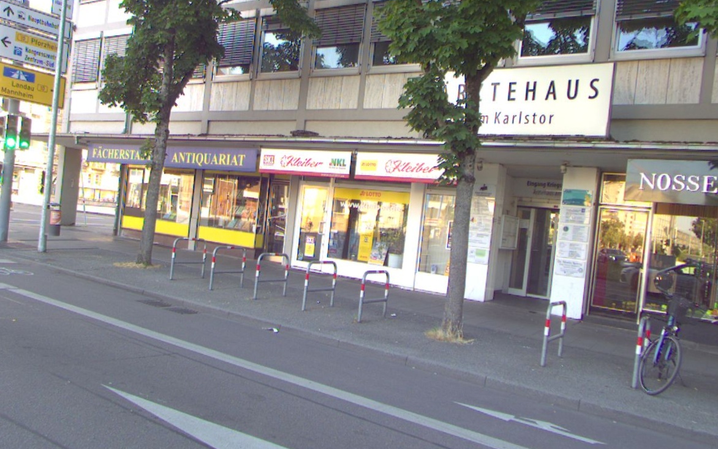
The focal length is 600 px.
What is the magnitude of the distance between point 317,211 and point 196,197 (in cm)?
391

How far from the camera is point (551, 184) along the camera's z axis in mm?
14954

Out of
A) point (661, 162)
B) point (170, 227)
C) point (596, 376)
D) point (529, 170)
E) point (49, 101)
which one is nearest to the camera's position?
point (596, 376)

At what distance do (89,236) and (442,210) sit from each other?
11.5m

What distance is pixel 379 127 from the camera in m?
15.0

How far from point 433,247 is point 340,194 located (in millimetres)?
2682

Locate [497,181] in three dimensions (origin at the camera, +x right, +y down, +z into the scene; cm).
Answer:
(293, -88, 1338)

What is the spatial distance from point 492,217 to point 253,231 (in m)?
9.44

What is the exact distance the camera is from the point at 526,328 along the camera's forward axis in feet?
35.9

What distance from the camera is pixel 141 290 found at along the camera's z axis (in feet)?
33.3

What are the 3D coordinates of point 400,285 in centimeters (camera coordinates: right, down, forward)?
(96, 139, 1440)

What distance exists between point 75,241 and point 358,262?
8.28 meters

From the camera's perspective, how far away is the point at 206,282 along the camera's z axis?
11.9m

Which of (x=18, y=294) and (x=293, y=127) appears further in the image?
(x=293, y=127)

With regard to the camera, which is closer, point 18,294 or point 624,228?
point 18,294

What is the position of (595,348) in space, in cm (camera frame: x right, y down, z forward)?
(364, 186, 981)

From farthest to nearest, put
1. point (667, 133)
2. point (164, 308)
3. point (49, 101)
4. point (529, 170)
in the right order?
point (49, 101), point (529, 170), point (667, 133), point (164, 308)

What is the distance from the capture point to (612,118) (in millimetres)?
10759

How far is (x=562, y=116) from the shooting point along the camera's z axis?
11118 mm

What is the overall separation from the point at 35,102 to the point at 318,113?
294 inches

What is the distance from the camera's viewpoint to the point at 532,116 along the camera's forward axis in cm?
1139

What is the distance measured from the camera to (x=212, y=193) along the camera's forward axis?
18.3 meters

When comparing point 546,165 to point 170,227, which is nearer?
point 546,165
